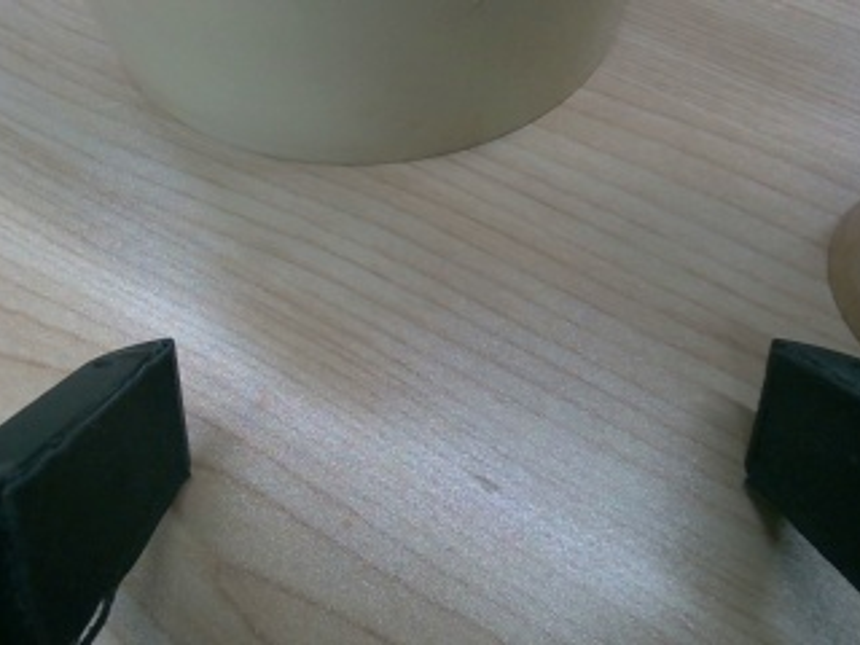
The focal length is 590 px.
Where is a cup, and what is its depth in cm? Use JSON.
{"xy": [342, 81], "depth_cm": 10.8}
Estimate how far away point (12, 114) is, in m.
0.135
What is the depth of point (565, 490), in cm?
9.6
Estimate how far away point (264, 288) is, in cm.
11.4
